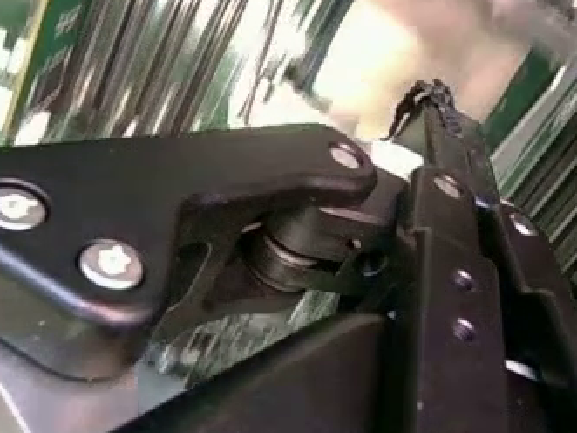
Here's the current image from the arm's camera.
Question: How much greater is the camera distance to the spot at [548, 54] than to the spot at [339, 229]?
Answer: 0.052m

